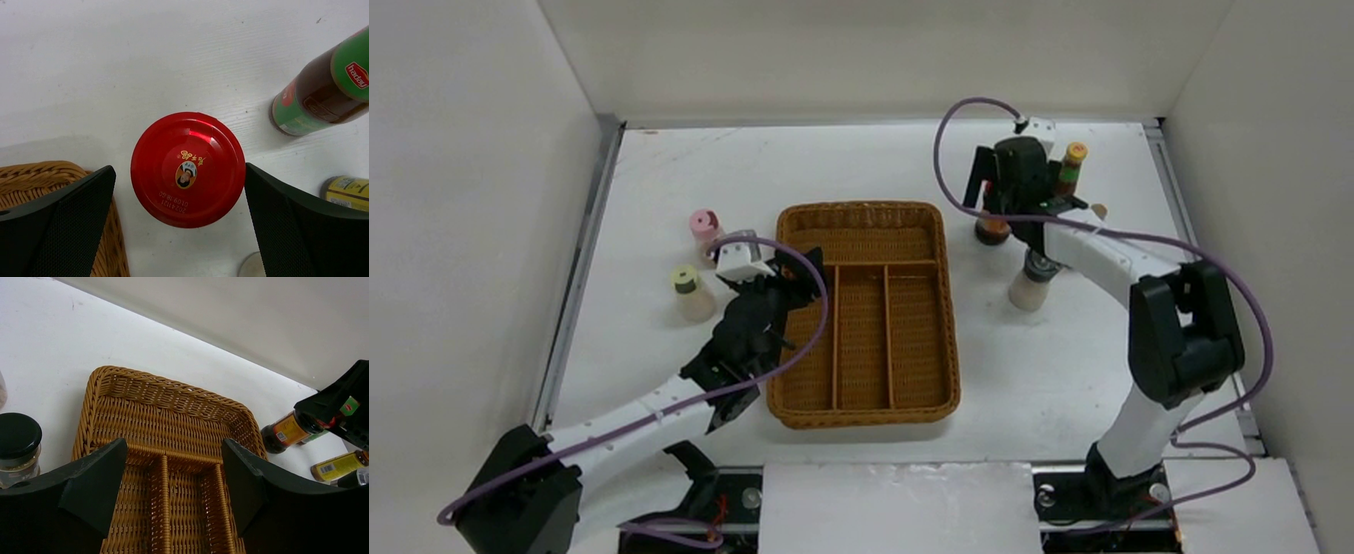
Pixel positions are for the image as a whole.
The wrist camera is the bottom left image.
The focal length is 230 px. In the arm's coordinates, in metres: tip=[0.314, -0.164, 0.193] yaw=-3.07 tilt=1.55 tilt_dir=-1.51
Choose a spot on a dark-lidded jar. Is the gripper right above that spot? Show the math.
Dark-lidded jar: pixel (17, 444)
Spot straight below the gripper: (106, 510)
Gap right in the image ≈ -0.097 m
Gap up in the image ≈ 0.012 m
Image right, in the arm's axes = (cos(yaw), sin(yaw)) = (cos(-3.07), sin(-3.07)) = (-0.997, -0.072)
Image up, in the arm's axes = (-sin(yaw), cos(yaw)) = (0.072, -0.997)
Move = gap right × image right + gap up × image up = -0.097 × (-0.997, -0.072) + 0.012 × (0.072, -0.997) = (0.098, -0.005) m
Goal = tip + move = (0.314, -0.164) + (0.098, -0.005) = (0.412, -0.169) m
Length of the move = √(0.098² + (-0.005)²) = 0.098 m
Lined up (within 0.02 m)? 0.098 ≥ 0.02, so no
